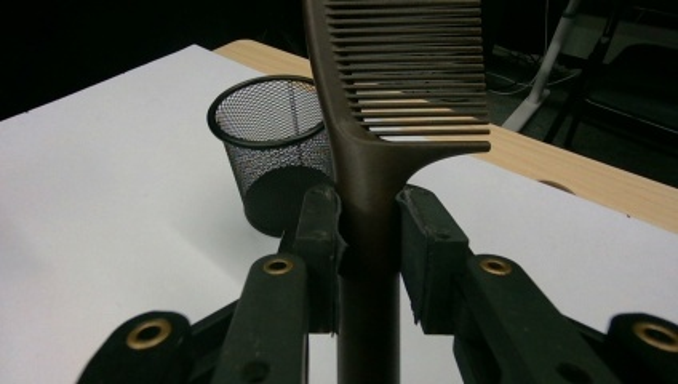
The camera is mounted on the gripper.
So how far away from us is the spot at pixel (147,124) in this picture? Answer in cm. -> 40.6 centimetres
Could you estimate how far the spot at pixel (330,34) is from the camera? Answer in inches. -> 3.2 inches
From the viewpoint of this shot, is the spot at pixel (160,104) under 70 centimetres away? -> yes
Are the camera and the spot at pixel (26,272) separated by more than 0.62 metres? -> no
